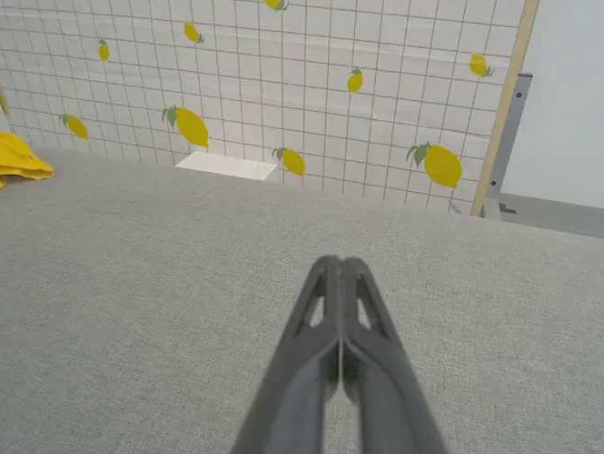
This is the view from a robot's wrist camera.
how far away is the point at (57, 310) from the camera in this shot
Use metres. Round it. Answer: 0.32 meters
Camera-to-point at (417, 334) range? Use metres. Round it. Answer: 0.30 meters
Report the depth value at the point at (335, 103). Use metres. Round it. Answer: 0.94 meters
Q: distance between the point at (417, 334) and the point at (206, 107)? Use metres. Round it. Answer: 0.87 meters
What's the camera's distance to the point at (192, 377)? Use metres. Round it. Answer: 0.27 meters
